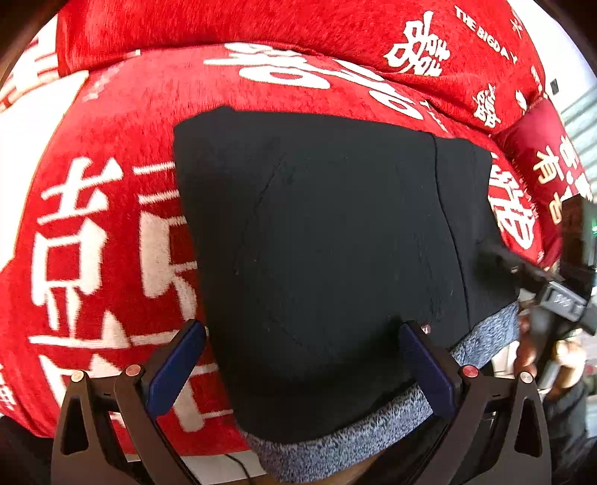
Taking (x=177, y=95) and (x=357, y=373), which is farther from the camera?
(x=177, y=95)

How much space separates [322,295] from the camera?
10.3cm

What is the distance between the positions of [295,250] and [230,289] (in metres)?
0.04

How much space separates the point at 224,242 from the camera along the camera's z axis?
10.5 cm

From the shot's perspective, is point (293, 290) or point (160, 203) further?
point (160, 203)

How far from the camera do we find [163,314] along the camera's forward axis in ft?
0.36

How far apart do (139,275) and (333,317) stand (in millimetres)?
109

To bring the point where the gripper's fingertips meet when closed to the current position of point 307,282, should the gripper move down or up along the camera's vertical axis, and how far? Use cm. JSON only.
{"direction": "up", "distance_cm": 2.2}

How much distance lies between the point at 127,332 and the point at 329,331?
112 mm

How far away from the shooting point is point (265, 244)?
105mm

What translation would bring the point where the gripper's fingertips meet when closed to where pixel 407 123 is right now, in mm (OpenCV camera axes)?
(158, -228, 142)

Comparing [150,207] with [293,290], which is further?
[150,207]

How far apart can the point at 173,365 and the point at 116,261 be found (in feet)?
0.25

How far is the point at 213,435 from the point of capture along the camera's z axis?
0.346 ft

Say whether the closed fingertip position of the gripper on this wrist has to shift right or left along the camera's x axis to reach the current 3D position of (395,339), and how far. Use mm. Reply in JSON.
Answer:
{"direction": "right", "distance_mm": 49}

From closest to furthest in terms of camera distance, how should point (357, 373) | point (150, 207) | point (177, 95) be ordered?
point (357, 373) < point (150, 207) < point (177, 95)

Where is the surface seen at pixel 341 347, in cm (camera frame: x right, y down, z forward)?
(1.9, 4.3, 10.0)

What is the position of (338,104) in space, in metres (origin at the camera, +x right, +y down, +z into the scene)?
(0.045, -0.175, 0.225)

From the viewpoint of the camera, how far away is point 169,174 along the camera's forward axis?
5.18 inches

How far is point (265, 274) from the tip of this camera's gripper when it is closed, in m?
0.04

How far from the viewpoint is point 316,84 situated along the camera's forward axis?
233 millimetres

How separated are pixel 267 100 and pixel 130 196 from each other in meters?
0.16

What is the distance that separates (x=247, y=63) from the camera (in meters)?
0.22

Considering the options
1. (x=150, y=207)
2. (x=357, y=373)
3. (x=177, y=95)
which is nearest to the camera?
(x=357, y=373)

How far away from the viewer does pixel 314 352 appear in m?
0.10

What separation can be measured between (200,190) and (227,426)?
142 mm

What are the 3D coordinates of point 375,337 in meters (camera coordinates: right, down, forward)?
(0.037, 0.041, 0.104)
